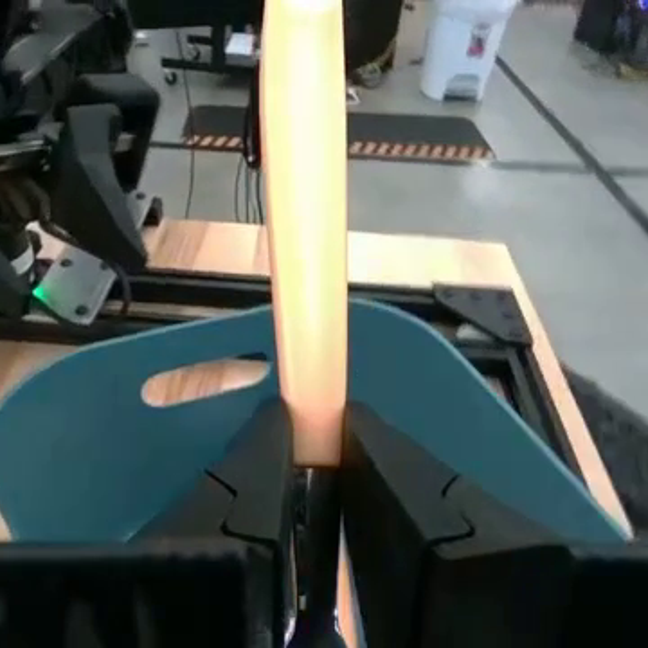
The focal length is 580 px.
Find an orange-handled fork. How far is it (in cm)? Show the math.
Pixel: (305, 216)
Opposite edges: (266, 234), (346, 233)
Size in the image = √((346 - 266)² + (234 - 233)²) = 80 px
Physical size ≈ 1.3 cm
Distance from the camera = focal length · physical size / size in the image = 580 · 1.3 / 80 = 9.4 cm
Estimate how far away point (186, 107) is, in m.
2.767
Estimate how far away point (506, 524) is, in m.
0.062
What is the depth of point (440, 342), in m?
0.253
